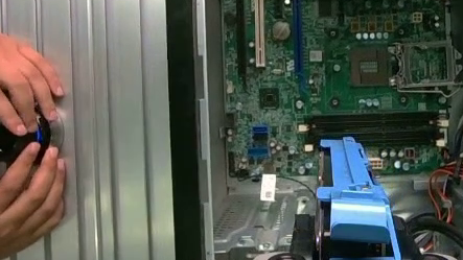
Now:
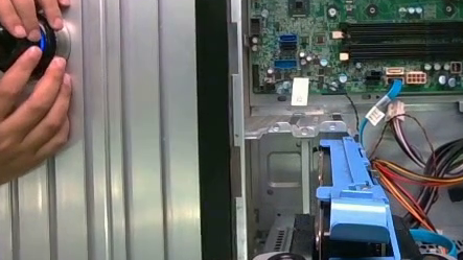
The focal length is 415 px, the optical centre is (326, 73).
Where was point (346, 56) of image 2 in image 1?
[311, 147]
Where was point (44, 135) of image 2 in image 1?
[41, 219]
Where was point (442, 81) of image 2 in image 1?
[397, 166]
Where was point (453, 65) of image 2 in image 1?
[406, 151]
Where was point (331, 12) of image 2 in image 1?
[298, 104]
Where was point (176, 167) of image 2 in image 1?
[161, 241]
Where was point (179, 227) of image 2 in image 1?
out of view
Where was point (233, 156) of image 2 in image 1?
out of view
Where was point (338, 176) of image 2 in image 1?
on the gripper
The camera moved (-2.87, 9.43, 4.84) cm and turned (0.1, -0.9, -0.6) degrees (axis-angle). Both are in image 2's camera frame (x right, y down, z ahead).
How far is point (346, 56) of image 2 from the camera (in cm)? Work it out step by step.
In image 1: (311, 147)
Lens distortion: small
Without the rotation = (311, 147) rotated by (-0.1, 0.9, 0.6) degrees = (317, 148)
Shift in y = 148 − 56 = 92 px
Pixels from centre = 148 − 73 = 75 px
Depth = (focal length × move down − pixels from centre × move ahead) ÷ shift = (415 × 9.43 − 75 × 4.84) ÷ 92 = (3913.45 − 363) ÷ 92 = 3550.45 ÷ 92 = 38.6 cm
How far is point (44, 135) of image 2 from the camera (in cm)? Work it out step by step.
In image 1: (41, 219)
Lens distortion: small
Without the rotation = (41, 219) rotated by (-0.1, 0.9, 0.6) degrees = (49, 215)
Shift in y = 215 − 135 = 80 px
Pixels from centre = 215 − 73 = 142 px
Depth = (focal length × move down − pixels from centre × move ahead) ÷ shift = (415 × 9.43 − 142 × 4.84) ÷ 80 = (3913.45 − 687.28) ÷ 80 = 3226.17 ÷ 80 = 40.3 cm
